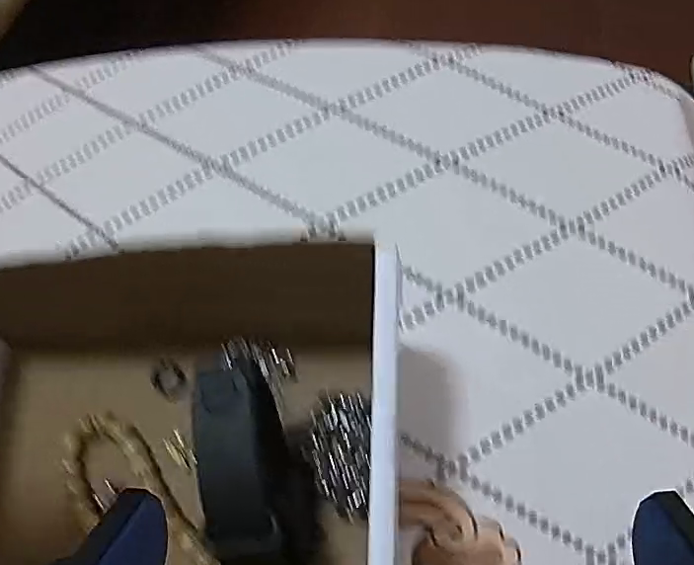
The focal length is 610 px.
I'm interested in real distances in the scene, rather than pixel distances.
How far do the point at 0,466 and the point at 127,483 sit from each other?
0.063 meters

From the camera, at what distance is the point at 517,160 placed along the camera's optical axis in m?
0.256

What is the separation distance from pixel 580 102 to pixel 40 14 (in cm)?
123.6

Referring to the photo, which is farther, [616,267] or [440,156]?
[440,156]

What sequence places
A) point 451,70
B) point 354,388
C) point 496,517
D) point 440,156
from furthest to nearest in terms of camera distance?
1. point 451,70
2. point 440,156
3. point 354,388
4. point 496,517

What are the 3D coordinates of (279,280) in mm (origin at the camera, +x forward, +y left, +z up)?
(183, 20, 1)

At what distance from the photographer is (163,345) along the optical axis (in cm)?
22.4

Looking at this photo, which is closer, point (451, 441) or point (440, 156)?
point (451, 441)

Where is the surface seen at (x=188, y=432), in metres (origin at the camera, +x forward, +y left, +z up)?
(0.212, 0.058, -0.053)

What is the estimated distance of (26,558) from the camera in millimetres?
193

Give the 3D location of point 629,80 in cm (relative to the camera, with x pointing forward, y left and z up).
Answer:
(27.6, -14.2, 10.6)

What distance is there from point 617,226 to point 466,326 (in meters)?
0.080

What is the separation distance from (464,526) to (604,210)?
5.59 inches

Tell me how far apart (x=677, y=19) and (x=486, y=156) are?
0.974m

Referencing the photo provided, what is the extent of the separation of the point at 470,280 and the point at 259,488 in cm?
11.8

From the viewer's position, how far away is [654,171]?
24.7 centimetres

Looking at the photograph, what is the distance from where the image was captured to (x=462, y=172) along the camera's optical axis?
0.838ft

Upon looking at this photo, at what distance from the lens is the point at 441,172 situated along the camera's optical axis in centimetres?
25.7

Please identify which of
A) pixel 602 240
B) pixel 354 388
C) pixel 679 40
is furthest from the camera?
pixel 679 40

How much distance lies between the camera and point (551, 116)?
26.7cm

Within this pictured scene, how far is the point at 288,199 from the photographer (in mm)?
258

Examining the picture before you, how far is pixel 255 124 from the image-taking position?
0.921 feet

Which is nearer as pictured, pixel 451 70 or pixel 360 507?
pixel 360 507
